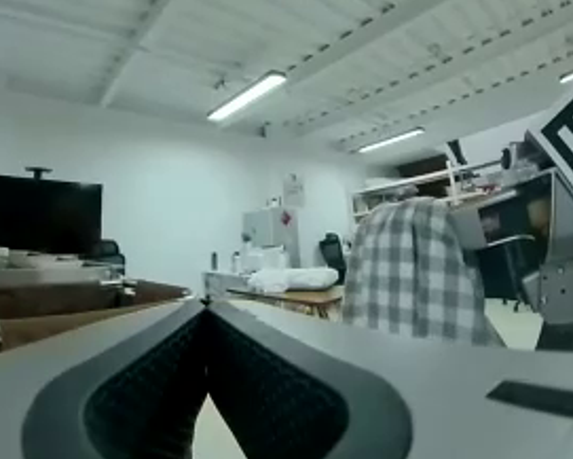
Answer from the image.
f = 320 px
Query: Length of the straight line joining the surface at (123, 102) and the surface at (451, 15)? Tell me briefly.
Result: roughly 12.0 feet
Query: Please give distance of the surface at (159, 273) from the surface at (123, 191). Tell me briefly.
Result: About 3.4 feet apart.
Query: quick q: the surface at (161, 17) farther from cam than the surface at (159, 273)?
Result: no
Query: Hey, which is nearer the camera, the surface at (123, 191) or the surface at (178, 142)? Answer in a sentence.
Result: The surface at (123, 191) is nearer.
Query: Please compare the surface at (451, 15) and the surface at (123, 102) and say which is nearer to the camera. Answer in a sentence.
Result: It looks like the surface at (451, 15) is nearer.
